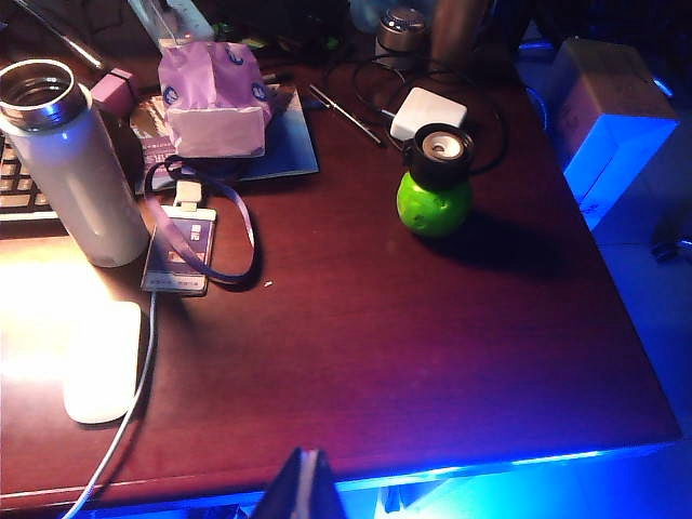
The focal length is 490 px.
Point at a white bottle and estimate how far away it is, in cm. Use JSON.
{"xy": [51, 123], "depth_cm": 35.2}
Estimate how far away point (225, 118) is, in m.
0.52
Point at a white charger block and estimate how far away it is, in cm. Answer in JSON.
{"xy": [424, 107], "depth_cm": 63.6}
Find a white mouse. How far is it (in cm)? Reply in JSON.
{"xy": [102, 350], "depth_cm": 44.3}
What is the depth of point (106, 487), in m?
0.40
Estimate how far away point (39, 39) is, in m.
0.68
